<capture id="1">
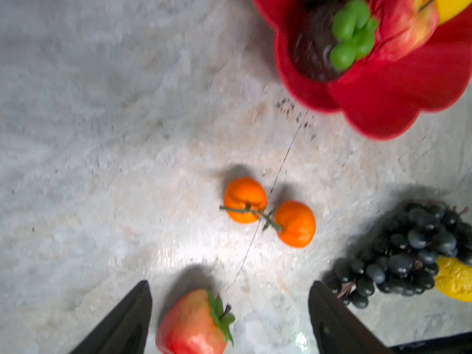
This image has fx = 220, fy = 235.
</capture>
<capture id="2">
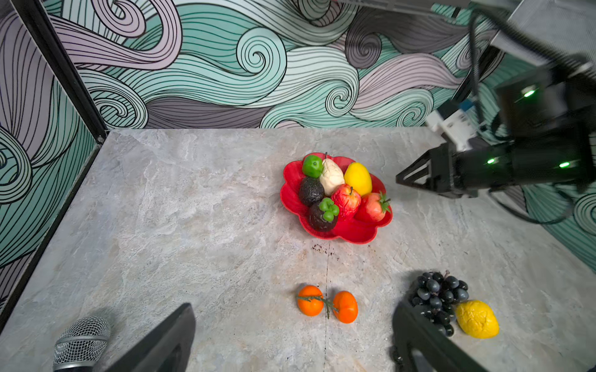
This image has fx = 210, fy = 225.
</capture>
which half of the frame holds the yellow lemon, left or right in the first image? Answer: Right
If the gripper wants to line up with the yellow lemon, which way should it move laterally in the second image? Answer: Right
